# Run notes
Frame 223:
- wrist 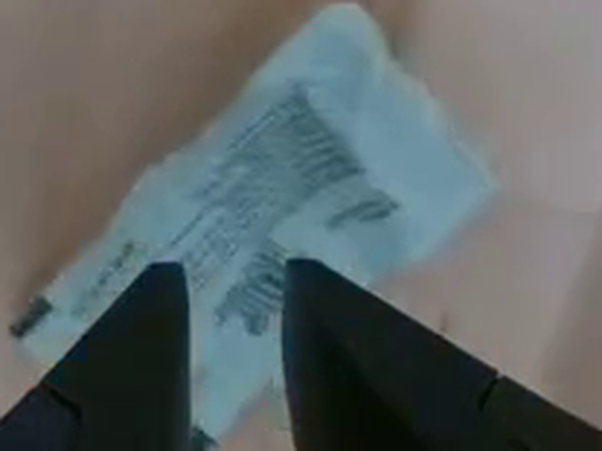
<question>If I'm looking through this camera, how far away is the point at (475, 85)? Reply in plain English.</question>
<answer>The depth at the point at (475, 85) is 133 mm.</answer>
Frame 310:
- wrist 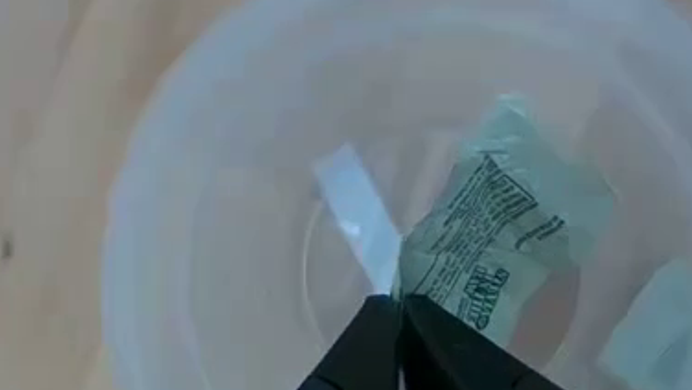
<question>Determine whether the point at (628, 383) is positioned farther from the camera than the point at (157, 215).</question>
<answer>No.</answer>
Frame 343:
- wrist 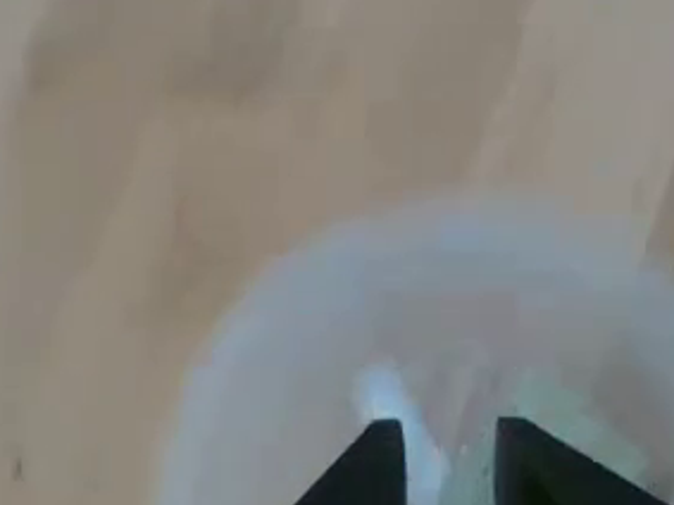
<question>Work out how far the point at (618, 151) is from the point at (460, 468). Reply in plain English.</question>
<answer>The actual distance between the point at (618, 151) and the point at (460, 468) is close to 89 mm.</answer>
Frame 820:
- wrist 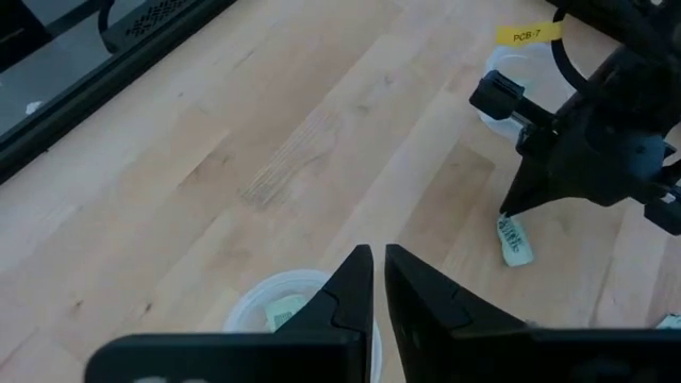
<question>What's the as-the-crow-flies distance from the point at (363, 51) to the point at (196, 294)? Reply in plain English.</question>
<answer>Measured in 3D, the distance from the point at (363, 51) to the point at (196, 294) is 313 mm.</answer>
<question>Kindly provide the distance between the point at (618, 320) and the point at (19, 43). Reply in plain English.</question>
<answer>The estimated distance from the point at (19, 43) to the point at (618, 320) is 1983 mm.</answer>
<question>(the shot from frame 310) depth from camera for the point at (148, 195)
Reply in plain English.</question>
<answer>The point at (148, 195) is at a depth of 163 mm.</answer>
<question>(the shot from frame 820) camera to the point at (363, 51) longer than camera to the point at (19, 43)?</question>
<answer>No.</answer>
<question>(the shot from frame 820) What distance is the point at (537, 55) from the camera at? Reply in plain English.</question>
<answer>The camera is separated from the point at (537, 55) by 374 mm.</answer>
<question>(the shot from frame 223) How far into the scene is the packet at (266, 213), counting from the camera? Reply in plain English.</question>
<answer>The estimated depth of the packet at (266, 213) from the camera is 129 mm.</answer>
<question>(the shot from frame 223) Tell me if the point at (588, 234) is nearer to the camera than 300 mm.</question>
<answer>Yes.</answer>
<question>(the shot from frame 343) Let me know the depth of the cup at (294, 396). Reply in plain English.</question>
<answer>In camera coordinates, the cup at (294, 396) has a depth of 199 mm.</answer>
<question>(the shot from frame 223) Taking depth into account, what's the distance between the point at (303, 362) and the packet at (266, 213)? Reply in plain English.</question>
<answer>Measured in 3D, the distance from the point at (303, 362) to the packet at (266, 213) is 35 mm.</answer>
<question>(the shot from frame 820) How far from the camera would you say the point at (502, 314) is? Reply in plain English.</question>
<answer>The distance from the camera to the point at (502, 314) is 63 mm.</answer>
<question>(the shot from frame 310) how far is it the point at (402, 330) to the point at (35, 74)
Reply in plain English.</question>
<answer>Between the point at (402, 330) and the point at (35, 74), the distance is 145 mm.</answer>
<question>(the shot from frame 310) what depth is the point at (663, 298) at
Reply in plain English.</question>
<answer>The distance between the lens and the point at (663, 298) is 131 mm.</answer>
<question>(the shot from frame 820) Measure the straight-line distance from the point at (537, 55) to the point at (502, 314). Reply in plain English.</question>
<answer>The vector from the point at (537, 55) to the point at (502, 314) has a length of 400 mm.</answer>
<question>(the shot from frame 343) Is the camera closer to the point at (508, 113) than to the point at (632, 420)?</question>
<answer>No.</answer>
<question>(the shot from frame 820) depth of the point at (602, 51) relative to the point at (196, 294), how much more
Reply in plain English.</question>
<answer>The range offset of the point at (602, 51) beyond the point at (196, 294) is 178 mm.</answer>
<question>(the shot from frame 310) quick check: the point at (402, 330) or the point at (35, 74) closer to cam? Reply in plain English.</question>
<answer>Between the point at (402, 330) and the point at (35, 74), the one more in the foreground is the point at (402, 330).</answer>
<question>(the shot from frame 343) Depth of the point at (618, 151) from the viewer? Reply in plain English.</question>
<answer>The camera sees the point at (618, 151) at a depth of 195 mm.</answer>
